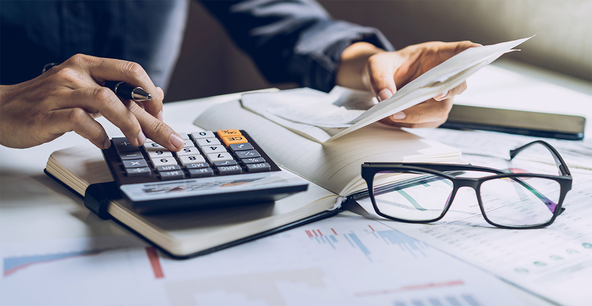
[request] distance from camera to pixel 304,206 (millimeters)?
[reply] 348 mm
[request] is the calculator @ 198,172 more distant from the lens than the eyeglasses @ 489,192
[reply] no
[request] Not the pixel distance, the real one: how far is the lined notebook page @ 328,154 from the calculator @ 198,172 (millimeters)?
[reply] 101 mm
